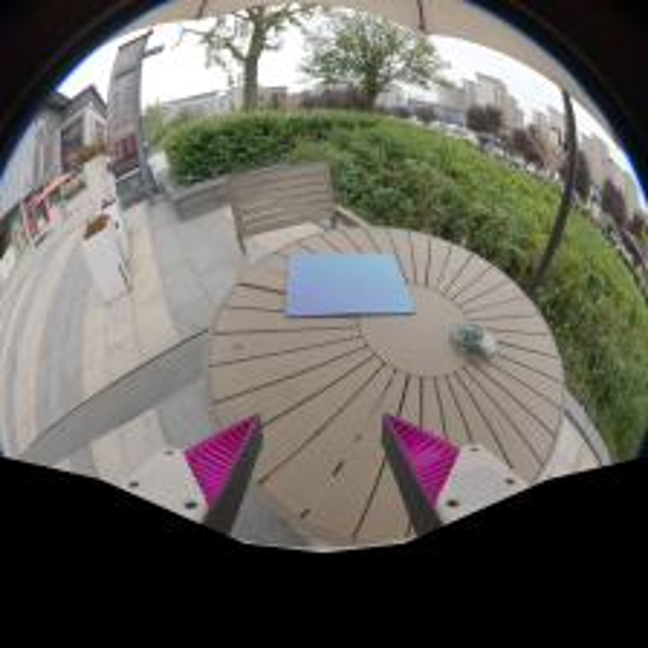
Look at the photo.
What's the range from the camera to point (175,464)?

3.2 in

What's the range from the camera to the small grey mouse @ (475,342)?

16.2 in

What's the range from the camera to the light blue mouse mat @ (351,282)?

21.9 in

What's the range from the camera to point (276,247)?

80.8 in

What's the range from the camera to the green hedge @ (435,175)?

67.2 in

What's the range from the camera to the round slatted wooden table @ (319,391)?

15.2 in

